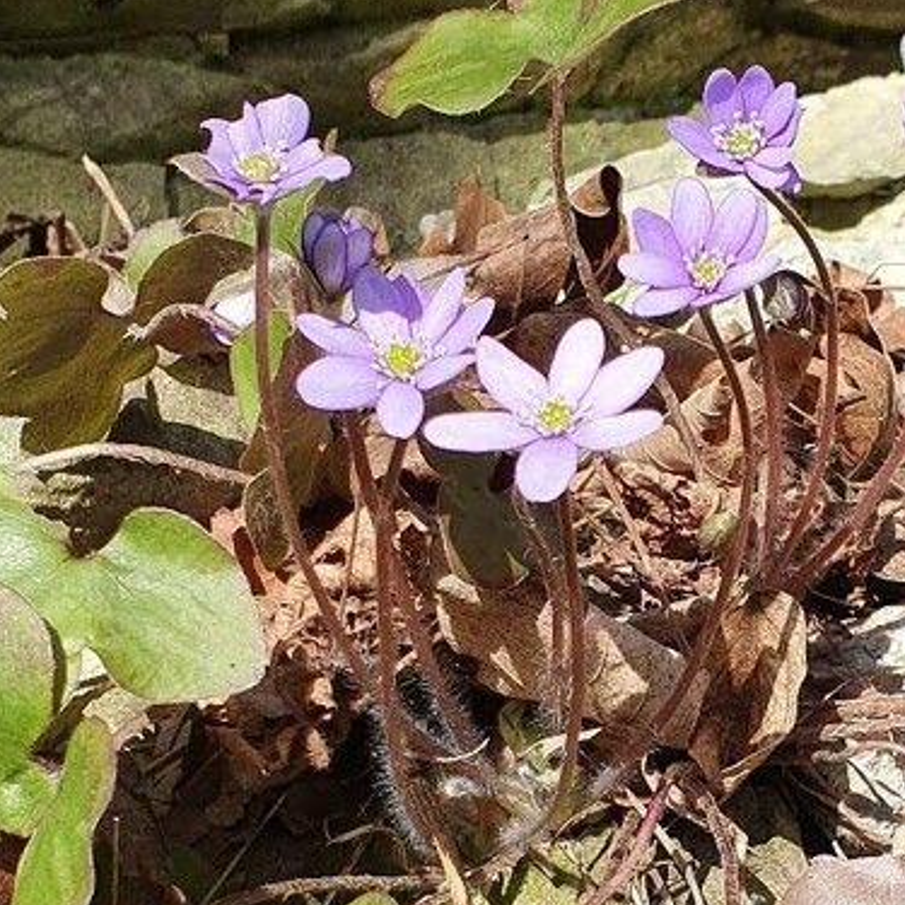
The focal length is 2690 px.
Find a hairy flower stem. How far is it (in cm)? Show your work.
Location: (720, 592)
Opposite edges: (609, 795), (705, 307)
Size in pixels = √((705 - 609)² + (795 - 307)²) = 497 px
True size ≈ 7.8 cm
Depth = focal length · true size / size in pixels = 2690 · 7.8 / 497 = 42.2 cm
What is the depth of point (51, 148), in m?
0.644
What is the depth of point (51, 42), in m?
0.637
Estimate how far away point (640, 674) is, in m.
0.442
